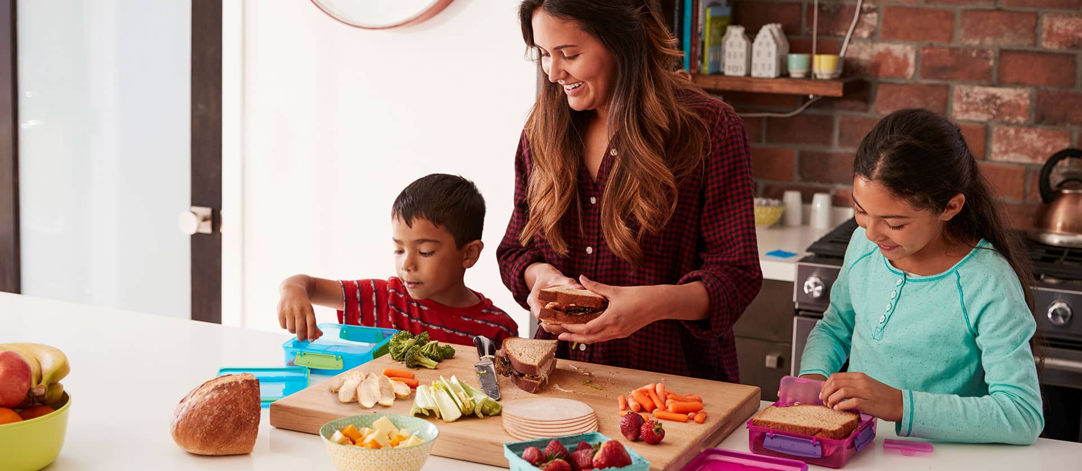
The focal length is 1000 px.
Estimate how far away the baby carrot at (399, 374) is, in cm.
164.3
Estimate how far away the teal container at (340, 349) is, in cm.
178.1
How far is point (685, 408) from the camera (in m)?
1.48
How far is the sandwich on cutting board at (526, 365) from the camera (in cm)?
161.3
